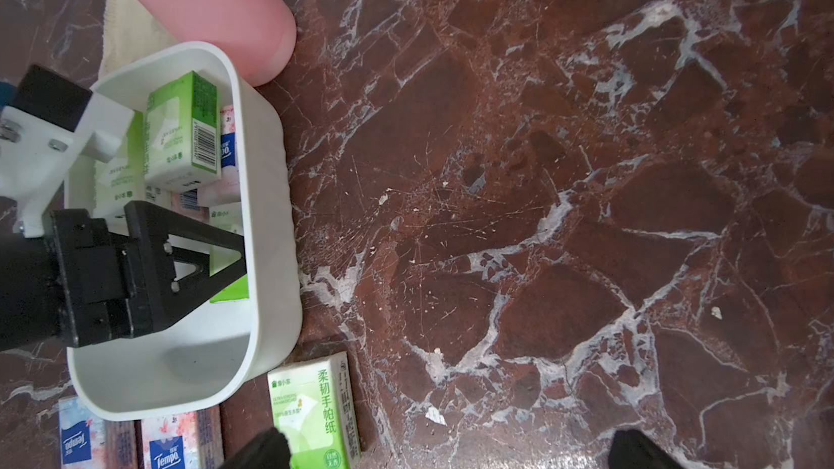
Imagine wiping the image blank with a sideways stroke beginning at the left border. Does the barcode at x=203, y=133 vanish ahead of the centre point?
A. no B. yes
Answer:
B
If the gripper closed right now aiming at the barcode, on which side of the barcode, from the camera's view, would the gripper close, left or right?
A. right B. left
Answer:
A
